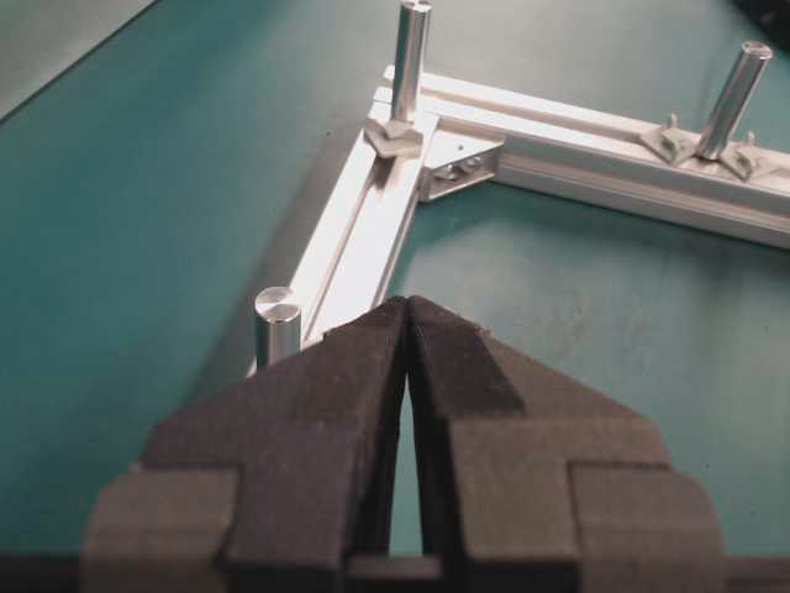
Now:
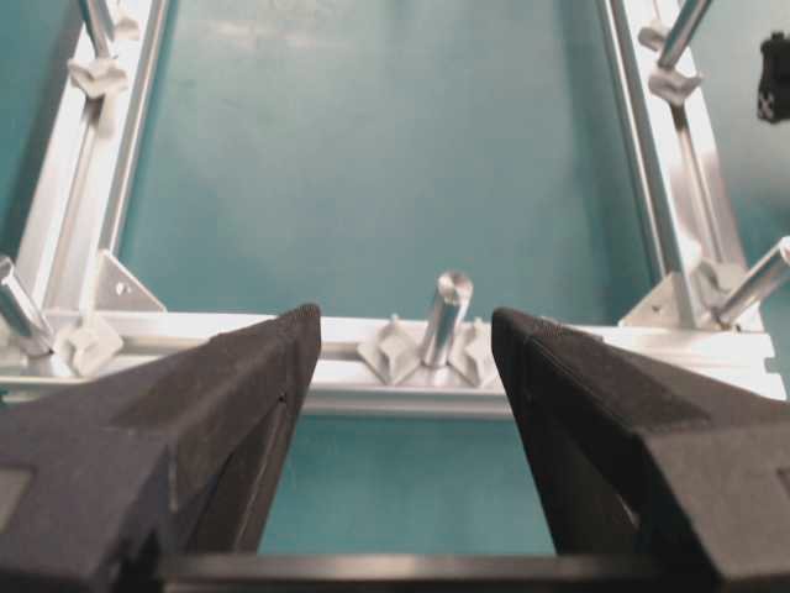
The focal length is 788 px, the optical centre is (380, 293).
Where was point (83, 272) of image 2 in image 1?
out of view
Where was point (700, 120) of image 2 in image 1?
out of view
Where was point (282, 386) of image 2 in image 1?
on the gripper
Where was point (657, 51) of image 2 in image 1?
out of view
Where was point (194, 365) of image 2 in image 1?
on the gripper
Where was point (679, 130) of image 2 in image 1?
out of view
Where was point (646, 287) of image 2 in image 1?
out of view
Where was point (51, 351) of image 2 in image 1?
out of view
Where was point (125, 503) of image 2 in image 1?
on the gripper
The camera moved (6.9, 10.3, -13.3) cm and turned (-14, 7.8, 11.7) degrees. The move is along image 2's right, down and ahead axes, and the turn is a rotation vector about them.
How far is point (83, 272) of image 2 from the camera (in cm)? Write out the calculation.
Same point in image 1: out of view, so can't triangulate
Depth: about 31.3 cm
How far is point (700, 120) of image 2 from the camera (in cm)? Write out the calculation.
Same point in image 1: out of view, so can't triangulate
Depth: about 37.9 cm
